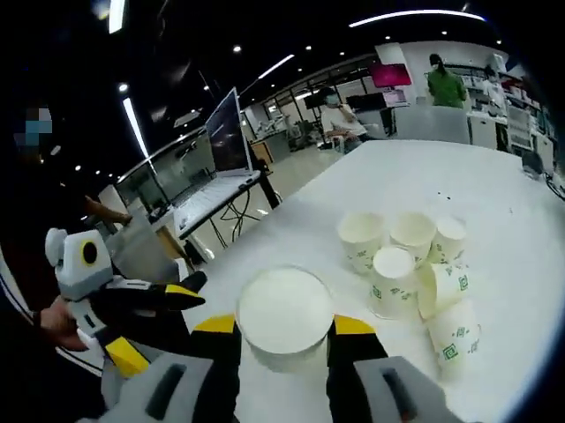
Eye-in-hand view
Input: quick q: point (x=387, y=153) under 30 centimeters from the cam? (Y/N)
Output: N
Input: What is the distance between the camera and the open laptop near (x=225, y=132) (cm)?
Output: approximately 49.3 centimeters
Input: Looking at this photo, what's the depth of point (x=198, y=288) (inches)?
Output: approximately 16.6 inches
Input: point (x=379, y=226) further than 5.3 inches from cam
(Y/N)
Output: Y
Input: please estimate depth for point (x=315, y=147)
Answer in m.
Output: approximately 4.641 meters
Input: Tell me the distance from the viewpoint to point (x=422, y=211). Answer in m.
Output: approximately 0.337 meters
